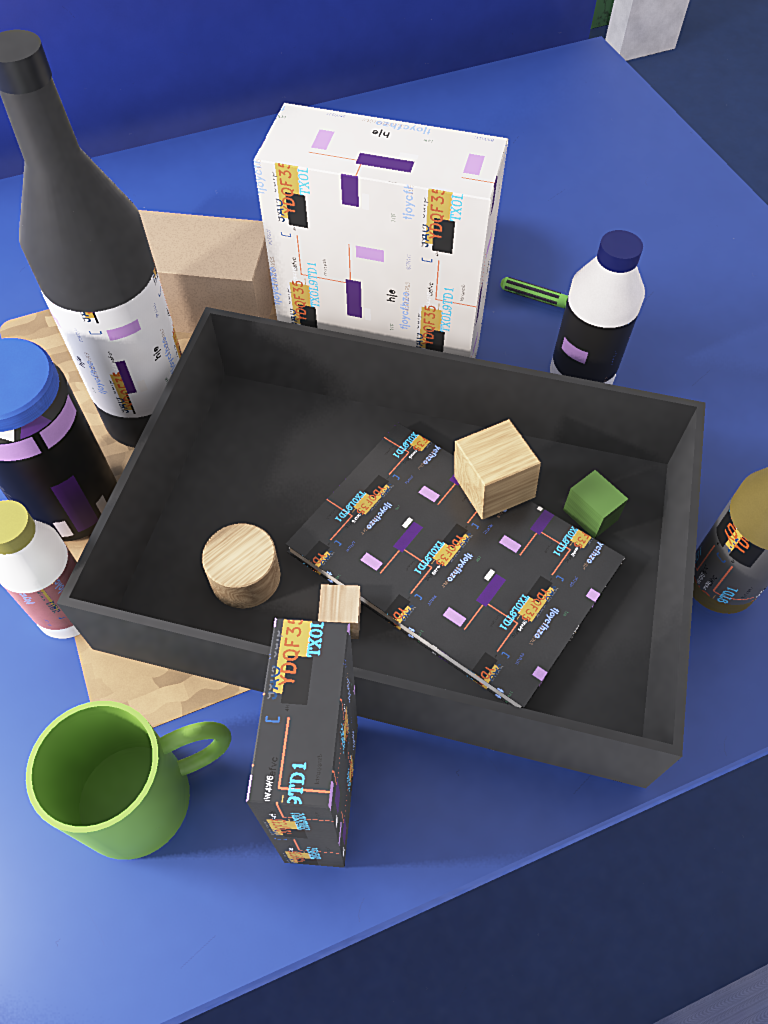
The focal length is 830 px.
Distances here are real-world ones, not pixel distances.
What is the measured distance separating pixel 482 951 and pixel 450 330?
3.543 ft

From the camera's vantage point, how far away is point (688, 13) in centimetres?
272.8

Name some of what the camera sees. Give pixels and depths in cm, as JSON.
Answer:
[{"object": "block", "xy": [341, 606], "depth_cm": 55.9}, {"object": "screwdriver", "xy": [534, 292], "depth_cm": 74.3}]

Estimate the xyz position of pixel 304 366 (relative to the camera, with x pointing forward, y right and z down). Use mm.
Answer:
(664, -64, -117)

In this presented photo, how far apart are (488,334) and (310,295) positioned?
18.1 centimetres

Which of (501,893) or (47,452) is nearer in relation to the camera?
(47,452)

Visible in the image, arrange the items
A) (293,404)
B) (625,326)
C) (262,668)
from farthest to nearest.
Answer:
(293,404)
(625,326)
(262,668)

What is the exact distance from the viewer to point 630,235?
59.7 centimetres

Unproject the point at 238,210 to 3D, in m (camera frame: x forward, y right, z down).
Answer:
(0.815, -0.143, -0.296)

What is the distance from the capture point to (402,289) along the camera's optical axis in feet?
1.960

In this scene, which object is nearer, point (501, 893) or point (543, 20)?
point (543, 20)

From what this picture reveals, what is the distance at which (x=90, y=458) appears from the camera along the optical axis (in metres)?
0.572

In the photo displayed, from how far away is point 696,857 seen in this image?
4.524 feet

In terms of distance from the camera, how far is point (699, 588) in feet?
1.925

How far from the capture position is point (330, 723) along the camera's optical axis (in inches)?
14.92

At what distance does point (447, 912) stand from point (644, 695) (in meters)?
0.940

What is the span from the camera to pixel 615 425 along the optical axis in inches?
24.84

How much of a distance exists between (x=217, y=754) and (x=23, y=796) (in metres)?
0.131
